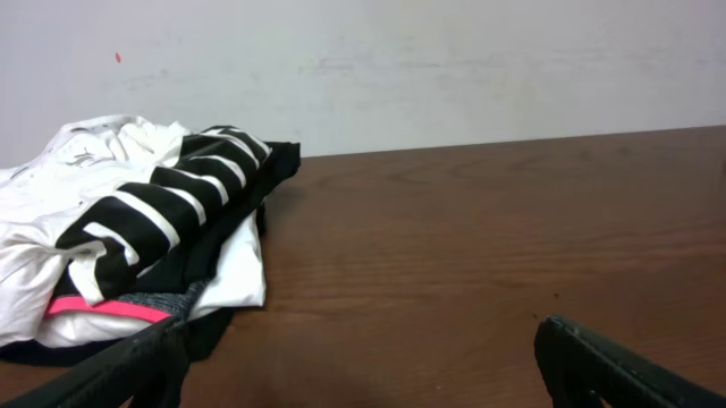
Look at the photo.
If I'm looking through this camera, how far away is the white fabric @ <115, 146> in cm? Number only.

32.6

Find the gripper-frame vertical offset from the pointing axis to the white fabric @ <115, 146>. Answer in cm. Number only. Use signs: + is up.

-2.5

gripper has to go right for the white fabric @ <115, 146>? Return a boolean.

False

